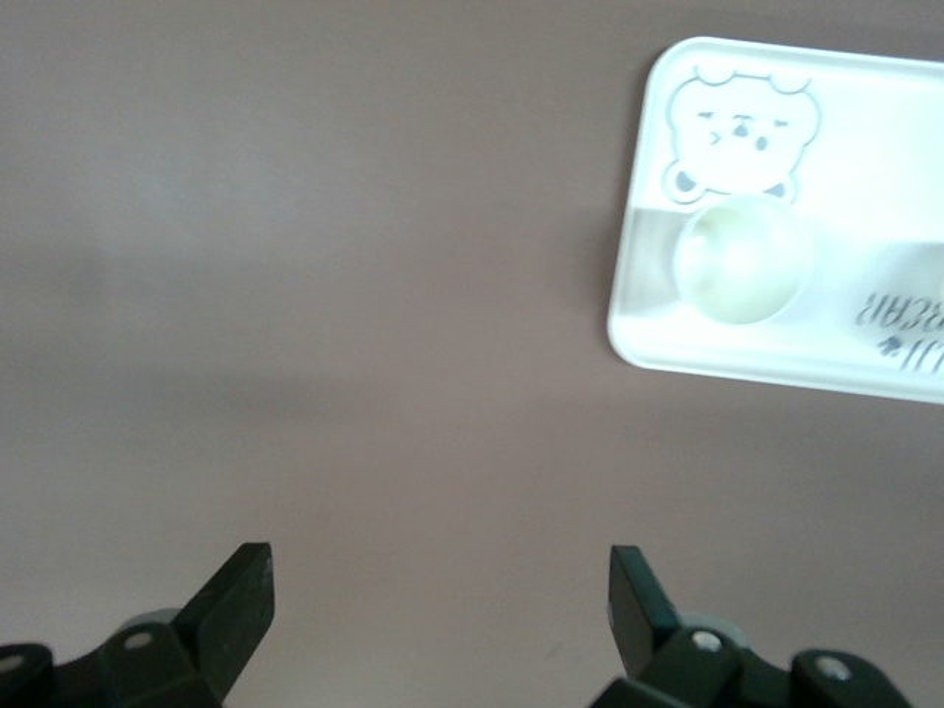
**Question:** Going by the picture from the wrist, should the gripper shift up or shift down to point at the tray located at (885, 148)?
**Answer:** up

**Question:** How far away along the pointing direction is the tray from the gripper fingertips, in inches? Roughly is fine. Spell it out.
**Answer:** nine inches

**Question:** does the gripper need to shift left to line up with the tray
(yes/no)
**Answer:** no

